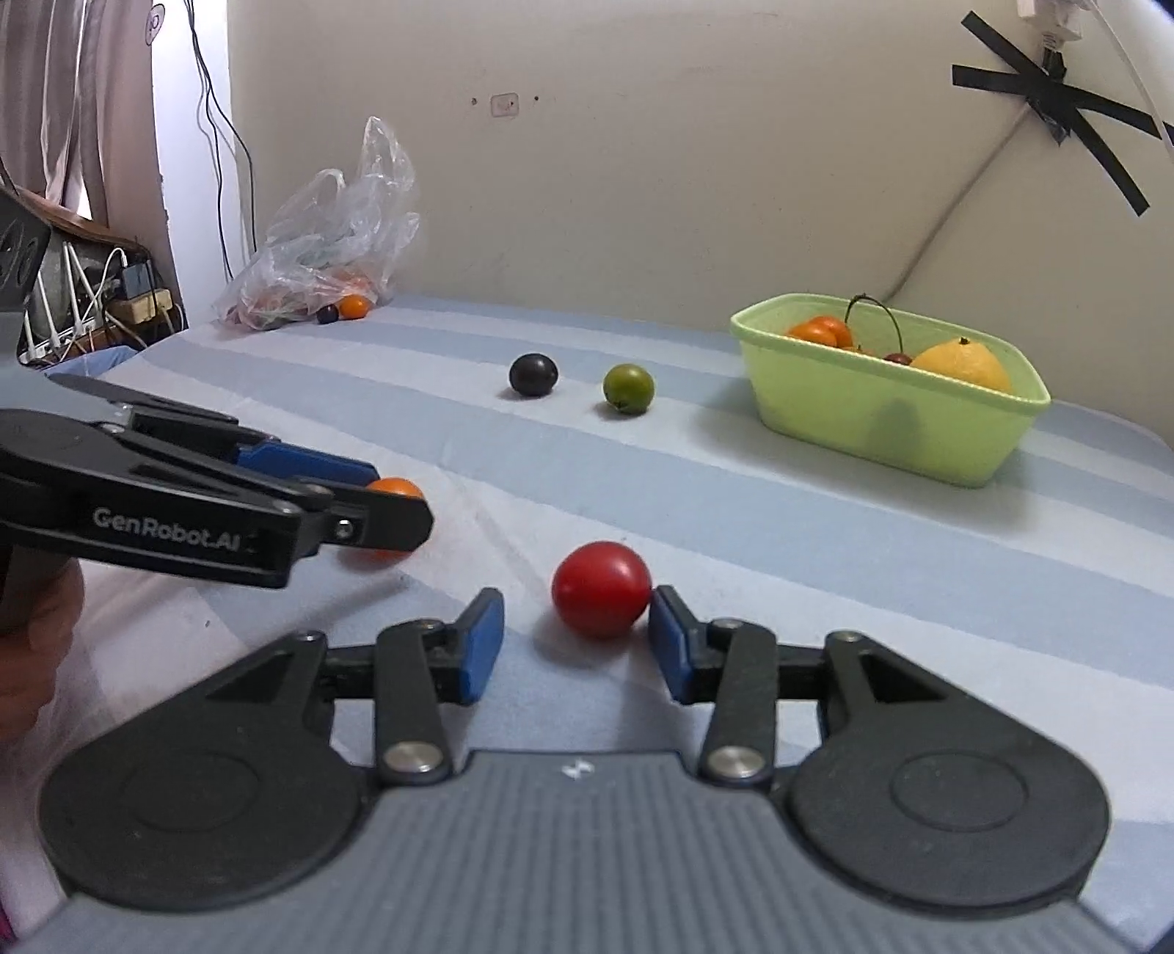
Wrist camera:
> If the yellow lemon near (963, 359) were exchanged with the red fruit near (601, 588), would the yellow lemon near (963, 359) have to travel leftward in the camera's view?
Yes
> From the camera's view, does putting your hand on the left side of the yellow lemon near (963, 359) and pushing move the yellow lemon near (963, 359) toward the red fruit near (601, 588)?
No
> Cutting a taut straight cable from the camera to each object, which object, the yellow lemon near (963, 359) or the red fruit near (601, 588), gets the longer cable?
The yellow lemon
